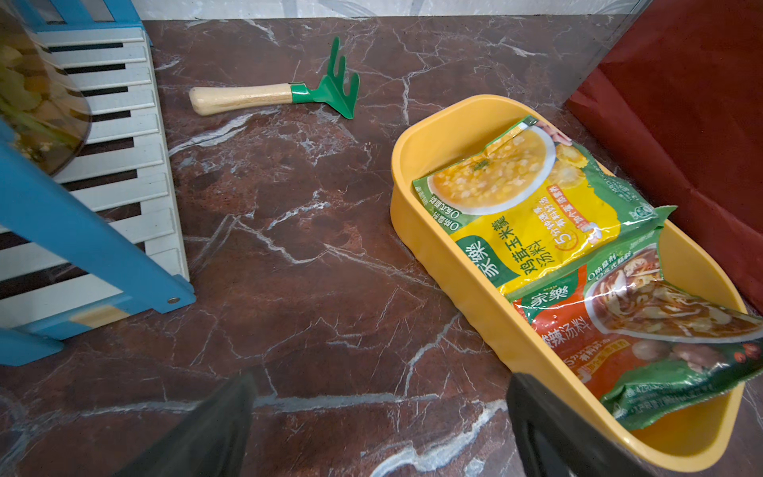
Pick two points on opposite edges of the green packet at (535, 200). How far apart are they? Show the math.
Real span ≈ 11.9 cm
Edge pixels: (499, 136), (571, 263)
Span in pixels = √((571 − 499)² + (263 − 136)²) = 146 px
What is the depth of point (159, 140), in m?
0.22
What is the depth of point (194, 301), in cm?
18.1
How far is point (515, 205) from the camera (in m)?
0.20
